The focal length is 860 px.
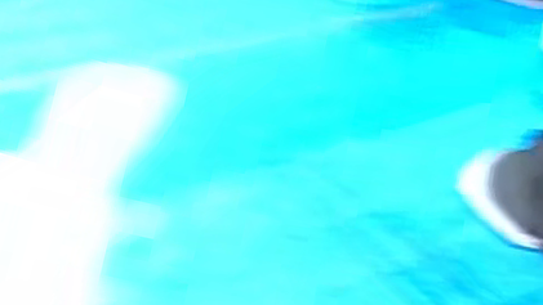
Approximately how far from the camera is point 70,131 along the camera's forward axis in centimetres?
65.9

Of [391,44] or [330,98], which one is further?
[391,44]

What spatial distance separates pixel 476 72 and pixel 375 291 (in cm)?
51.4

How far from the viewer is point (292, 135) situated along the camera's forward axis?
3.452ft

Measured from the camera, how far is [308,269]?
2.597 feet

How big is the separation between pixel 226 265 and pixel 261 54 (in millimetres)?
502

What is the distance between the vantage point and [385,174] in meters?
0.97

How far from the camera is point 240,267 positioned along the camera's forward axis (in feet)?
2.55

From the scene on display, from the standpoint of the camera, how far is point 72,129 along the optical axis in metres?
0.66

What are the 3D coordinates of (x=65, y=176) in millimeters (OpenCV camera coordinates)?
(-160, 19, 657)

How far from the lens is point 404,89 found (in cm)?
116.0

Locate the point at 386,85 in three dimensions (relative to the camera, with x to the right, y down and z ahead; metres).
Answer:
(0.155, -0.091, 1.171)

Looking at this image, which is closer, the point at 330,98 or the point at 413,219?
the point at 413,219

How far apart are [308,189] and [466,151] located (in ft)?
0.70

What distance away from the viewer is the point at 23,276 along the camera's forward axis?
0.64 meters

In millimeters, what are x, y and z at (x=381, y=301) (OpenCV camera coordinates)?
(97, 133, 766)

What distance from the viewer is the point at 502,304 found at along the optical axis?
778mm

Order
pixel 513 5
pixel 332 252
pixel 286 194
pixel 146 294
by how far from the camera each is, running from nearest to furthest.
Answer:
pixel 146 294 < pixel 332 252 < pixel 286 194 < pixel 513 5

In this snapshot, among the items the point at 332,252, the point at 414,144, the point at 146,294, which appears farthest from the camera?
the point at 414,144

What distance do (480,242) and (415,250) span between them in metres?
0.07

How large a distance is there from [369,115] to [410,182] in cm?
17.1

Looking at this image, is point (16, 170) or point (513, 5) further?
point (513, 5)

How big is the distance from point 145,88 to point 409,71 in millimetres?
602
